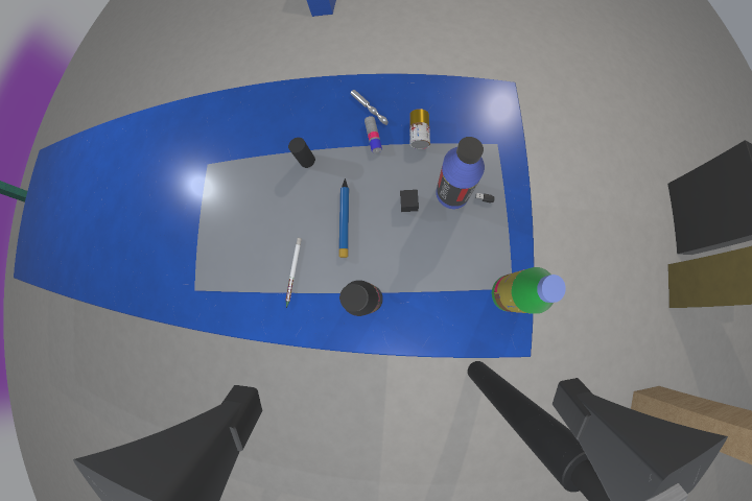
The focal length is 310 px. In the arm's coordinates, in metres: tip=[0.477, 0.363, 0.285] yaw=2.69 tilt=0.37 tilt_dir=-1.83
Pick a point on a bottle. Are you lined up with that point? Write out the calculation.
Bottle: at (359, 297)
Going straight down, the gripper lands at: (407, 324)
Error right in the image ~ -0.053 m
Error up in the image ~ 0.038 m
Image right, in the arm's axes = (cos(yaw), sin(yaw)) = (cos(2.69), sin(2.69)) = (-0.900, 0.436)
Image up, in the arm's axes = (-sin(yaw), cos(yaw)) = (-0.436, -0.900)
Move = error right * image right + error up * image up = -0.053 * (-0.900, 0.436) + 0.038 * (-0.436, -0.900) = (0.031, -0.057) m
Target = tip + move = (0.477, 0.363) + (0.031, -0.057) = (0.508, 0.306) m
Length of the move = sqrt(0.031**2 + (-0.057)**2) = 0.065 m
Lined up (within 0.02 m)? 0.065 >= 0.02, so no
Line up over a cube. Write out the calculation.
Cube: at (408, 200)
Going straight down, the gripper lands at: (407, 324)
Error right in the image ~ 0.002 m
Error up in the image ~ 0.183 m
Image right, in the arm's axes = (cos(yaw), sin(yaw)) = (cos(2.69), sin(2.69)) = (-0.900, 0.436)
Image up, in the arm's axes = (-sin(yaw), cos(yaw)) = (-0.436, -0.900)
Move = error right * image right + error up * image up = 0.002 * (-0.900, 0.436) + 0.183 * (-0.436, -0.900) = (-0.082, -0.164) m
Target = tip + move = (0.477, 0.363) + (-0.082, -0.164) = (0.395, 0.199) m
Length of the move = sqrt((-0.082)**2 + (-0.164)**2) = 0.183 m
Already lined up (within 0.02 m)? 0.183 >= 0.02, so no
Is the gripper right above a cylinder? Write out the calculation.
Cylinder: at (302, 152)
Going straight down, the gripper lands at: (407, 324)
Error right in the image ~ -0.161 m
Error up in the image ~ 0.260 m
Image right, in the arm's axes = (cos(yaw), sin(yaw)) = (cos(2.69), sin(2.69)) = (-0.900, 0.436)
Image up, in the arm's axes = (-sin(yaw), cos(yaw)) = (-0.436, -0.900)
Move = error right * image right + error up * image up = -0.161 * (-0.900, 0.436) + 0.260 * (-0.436, -0.900) = (0.032, -0.304) m
Target = tip + move = (0.477, 0.363) + (0.032, -0.304) = (0.509, 0.059) m
Length of the move = sqrt(0.032**2 + (-0.304)**2) = 0.306 m
Lined up (within 0.02 m)? 0.306 >= 0.02, so no
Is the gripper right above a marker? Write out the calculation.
Marker: at (344, 220)
Going straight down, the gripper lands at: (407, 324)
Error right in the image ~ -0.097 m
Error up in the image ~ 0.157 m
Image right, in the arm's axes = (cos(yaw), sin(yaw)) = (cos(2.69), sin(2.69)) = (-0.900, 0.436)
Image up, in the arm's axes = (-sin(yaw), cos(yaw)) = (-0.436, -0.900)
Move = error right * image right + error up * image up = -0.097 * (-0.900, 0.436) + 0.157 * (-0.436, -0.900) = (0.019, -0.184) m
Target = tip + move = (0.477, 0.363) + (0.019, -0.184) = (0.496, 0.179) m
Length of the move = sqrt(0.019**2 + (-0.184)**2) = 0.185 m
Lined up (within 0.02 m)? 0.185 >= 0.02, so no
